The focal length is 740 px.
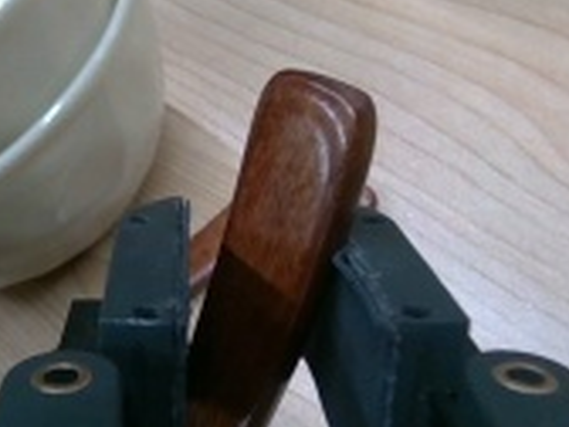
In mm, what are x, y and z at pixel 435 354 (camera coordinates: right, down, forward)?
(14, 14, 75)

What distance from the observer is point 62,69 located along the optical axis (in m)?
0.15

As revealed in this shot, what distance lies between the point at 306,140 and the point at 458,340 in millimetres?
27

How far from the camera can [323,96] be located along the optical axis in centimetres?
8.4

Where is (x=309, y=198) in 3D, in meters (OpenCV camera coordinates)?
(0.003, -0.002, 0.085)

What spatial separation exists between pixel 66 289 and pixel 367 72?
0.11m

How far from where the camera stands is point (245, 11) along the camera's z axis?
9.97 inches

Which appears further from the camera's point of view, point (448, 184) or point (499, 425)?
point (448, 184)

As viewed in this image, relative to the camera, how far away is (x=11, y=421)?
0.06 m

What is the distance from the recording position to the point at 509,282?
17.4cm

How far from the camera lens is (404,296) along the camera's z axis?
78 mm

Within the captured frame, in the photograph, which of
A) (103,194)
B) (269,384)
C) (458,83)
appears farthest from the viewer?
(458,83)

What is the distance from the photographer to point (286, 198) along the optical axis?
8.6 centimetres

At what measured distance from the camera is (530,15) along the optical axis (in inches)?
8.57

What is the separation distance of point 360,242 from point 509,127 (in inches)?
4.77

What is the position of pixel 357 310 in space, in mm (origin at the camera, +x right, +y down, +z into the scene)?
(8, 11, 82)

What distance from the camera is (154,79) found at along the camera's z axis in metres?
0.19

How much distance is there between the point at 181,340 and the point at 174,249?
1.7cm

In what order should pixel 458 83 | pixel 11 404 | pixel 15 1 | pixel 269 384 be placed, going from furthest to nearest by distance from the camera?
pixel 458 83 > pixel 15 1 > pixel 269 384 > pixel 11 404

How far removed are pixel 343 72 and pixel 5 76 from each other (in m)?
0.11

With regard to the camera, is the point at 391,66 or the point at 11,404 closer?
the point at 11,404

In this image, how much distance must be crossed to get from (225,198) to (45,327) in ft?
0.20

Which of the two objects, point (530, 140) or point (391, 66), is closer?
point (530, 140)
